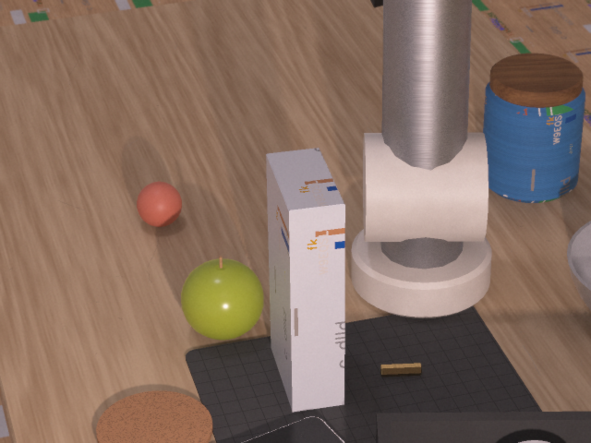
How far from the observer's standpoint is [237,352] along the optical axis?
4.275 ft

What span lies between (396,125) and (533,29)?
2473 millimetres

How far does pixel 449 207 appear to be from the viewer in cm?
129.6

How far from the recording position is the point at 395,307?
1335 mm

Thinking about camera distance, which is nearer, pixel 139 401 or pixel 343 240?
pixel 343 240

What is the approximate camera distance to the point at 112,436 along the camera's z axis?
3.970 ft

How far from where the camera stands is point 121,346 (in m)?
1.315

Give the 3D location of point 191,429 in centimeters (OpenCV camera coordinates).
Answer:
(-7.7, 15.4, 121.5)

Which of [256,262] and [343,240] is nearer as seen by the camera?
[343,240]

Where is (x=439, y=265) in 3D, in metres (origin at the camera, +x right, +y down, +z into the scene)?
(0.117, 0.036, 1.339)

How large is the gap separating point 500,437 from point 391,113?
0.298m

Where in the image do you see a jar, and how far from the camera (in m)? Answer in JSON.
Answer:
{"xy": [534, 126], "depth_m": 1.445}

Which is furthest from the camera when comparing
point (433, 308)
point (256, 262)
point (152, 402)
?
point (256, 262)

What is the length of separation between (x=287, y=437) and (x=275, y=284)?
11.9 centimetres

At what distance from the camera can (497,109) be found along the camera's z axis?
1.457 metres

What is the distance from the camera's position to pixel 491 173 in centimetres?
149.5

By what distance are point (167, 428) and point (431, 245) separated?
0.269 m

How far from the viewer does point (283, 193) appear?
45.77 inches
